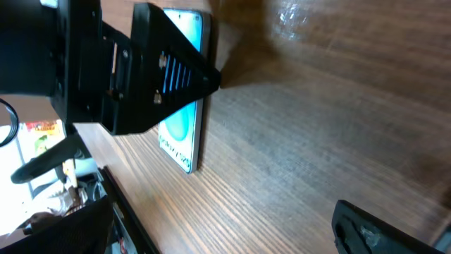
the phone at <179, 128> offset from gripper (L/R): 4 centimetres to the left
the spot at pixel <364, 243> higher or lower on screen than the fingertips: lower
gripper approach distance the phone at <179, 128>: 13 centimetres
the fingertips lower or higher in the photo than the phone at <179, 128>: lower
